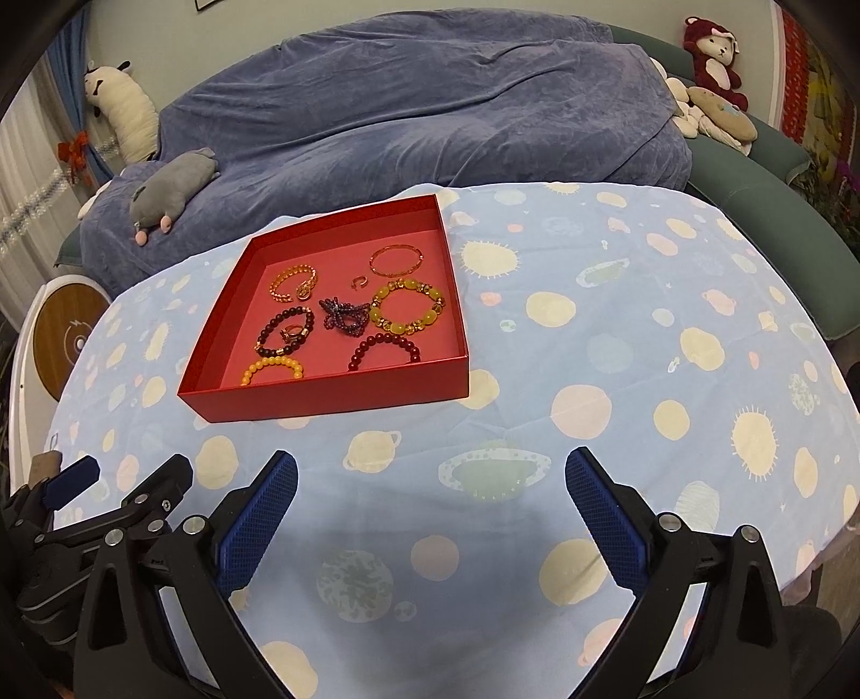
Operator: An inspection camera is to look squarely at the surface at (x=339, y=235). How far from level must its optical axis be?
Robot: 5°
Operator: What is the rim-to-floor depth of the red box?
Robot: 4.7 centimeters
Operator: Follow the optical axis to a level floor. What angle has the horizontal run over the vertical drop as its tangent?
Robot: 39°
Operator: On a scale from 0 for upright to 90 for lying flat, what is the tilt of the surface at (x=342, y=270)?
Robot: 89°
